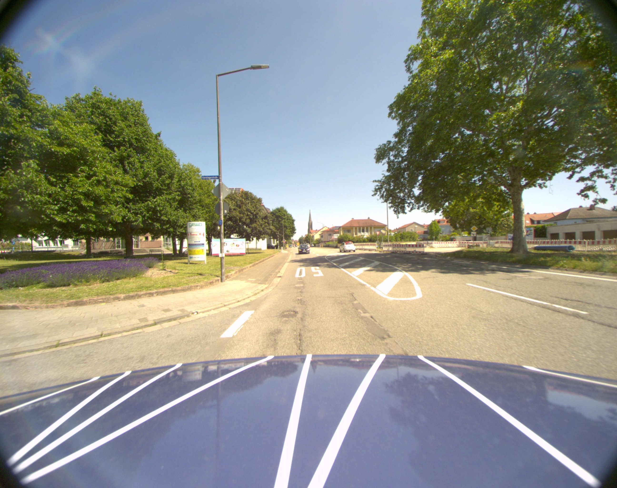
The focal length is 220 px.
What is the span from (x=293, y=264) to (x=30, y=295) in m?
13.3

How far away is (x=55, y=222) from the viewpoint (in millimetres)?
9342

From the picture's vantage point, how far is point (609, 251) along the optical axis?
47.7 feet

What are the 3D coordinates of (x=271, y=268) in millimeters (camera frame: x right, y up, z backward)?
(-2665, -1536, -15127)

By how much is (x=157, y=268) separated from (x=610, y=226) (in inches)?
1921

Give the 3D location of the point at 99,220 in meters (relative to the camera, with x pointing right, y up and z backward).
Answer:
(-10.55, 1.30, -10.89)

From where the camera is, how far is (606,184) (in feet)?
42.6

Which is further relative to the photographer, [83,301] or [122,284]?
[122,284]

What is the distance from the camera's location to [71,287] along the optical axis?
698 centimetres

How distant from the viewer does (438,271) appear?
10.8 metres

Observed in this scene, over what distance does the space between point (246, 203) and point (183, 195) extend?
36.1 ft

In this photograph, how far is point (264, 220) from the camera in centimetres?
3094

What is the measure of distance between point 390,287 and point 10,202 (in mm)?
14021

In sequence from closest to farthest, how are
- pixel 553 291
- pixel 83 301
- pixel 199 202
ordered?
pixel 83 301 < pixel 553 291 < pixel 199 202

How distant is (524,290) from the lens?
6.55m

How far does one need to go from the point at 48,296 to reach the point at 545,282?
52.3 feet

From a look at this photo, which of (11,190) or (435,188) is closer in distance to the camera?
(11,190)

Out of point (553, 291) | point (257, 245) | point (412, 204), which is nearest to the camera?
point (553, 291)

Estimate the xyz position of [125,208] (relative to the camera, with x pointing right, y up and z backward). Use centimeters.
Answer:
(-1214, 251, -1424)

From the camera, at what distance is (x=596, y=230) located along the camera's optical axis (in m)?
29.2

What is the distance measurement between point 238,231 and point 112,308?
79.7 feet

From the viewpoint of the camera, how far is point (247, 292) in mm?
7872

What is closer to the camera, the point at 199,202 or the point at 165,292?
the point at 165,292
